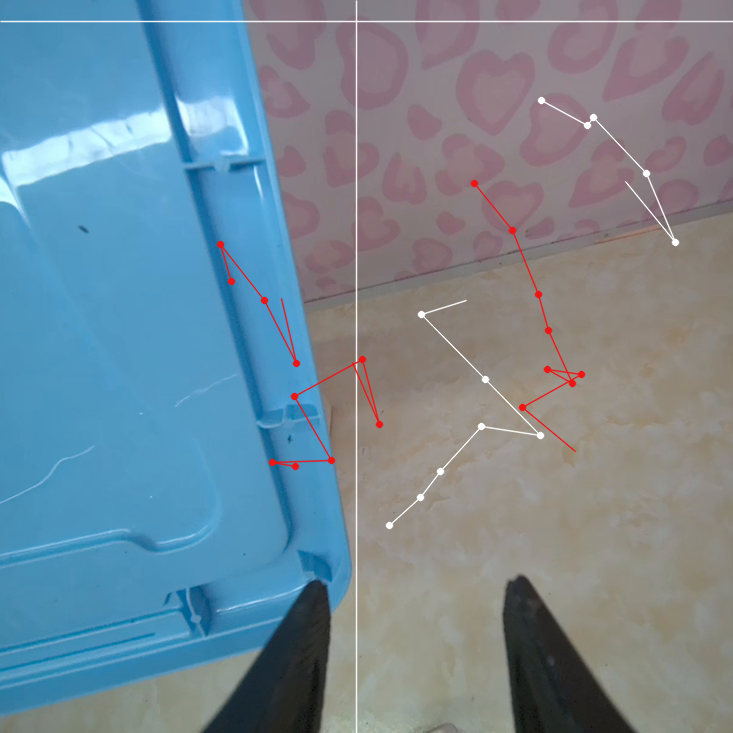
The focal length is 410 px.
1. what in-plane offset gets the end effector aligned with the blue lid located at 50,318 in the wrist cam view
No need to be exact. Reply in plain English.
Move 4 inches to the left and 2 inches up.
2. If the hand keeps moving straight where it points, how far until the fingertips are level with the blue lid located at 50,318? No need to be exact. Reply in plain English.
Estimated 2 inches.
